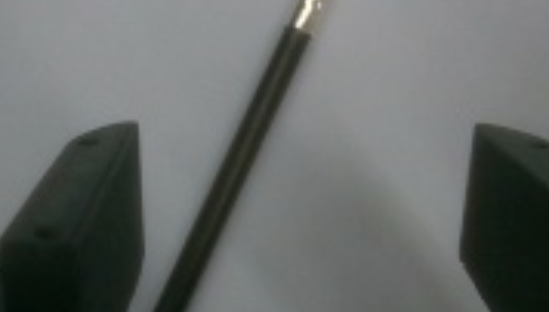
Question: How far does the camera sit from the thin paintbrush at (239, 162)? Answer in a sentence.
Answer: The depth is 13.8 cm.

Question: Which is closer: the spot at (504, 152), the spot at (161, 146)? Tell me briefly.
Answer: The spot at (504, 152).

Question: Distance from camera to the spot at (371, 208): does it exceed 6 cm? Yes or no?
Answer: yes

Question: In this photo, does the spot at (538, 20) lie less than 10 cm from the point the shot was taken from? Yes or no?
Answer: no

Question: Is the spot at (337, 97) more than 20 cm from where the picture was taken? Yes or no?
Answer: no

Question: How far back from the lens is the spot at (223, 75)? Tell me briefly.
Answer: Roughly 14.4 cm.

